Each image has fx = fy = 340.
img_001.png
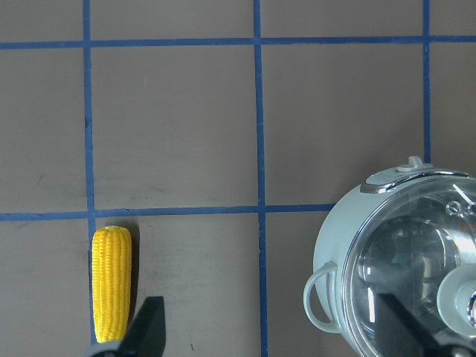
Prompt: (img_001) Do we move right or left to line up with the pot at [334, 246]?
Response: Right, as far as I can tell.

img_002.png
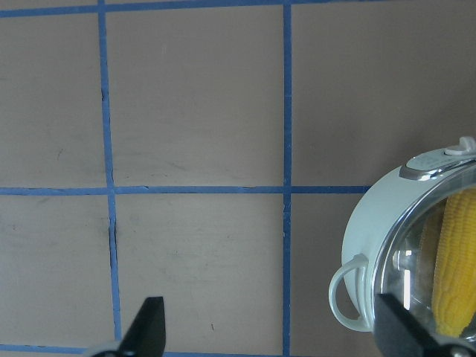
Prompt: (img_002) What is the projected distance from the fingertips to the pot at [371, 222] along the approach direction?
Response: Estimated 19.4 cm.

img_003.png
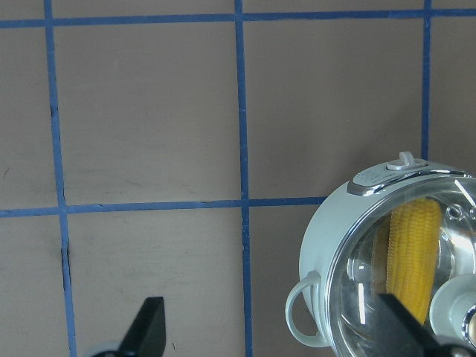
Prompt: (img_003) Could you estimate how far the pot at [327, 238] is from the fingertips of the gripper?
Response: It's 20.8 cm.

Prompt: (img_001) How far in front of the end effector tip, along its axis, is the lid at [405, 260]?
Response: Around 26.4 cm forward.

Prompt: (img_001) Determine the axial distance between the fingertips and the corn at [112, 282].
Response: Something like 27.2 cm.

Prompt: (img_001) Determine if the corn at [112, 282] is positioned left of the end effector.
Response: yes

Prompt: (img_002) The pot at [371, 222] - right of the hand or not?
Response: yes

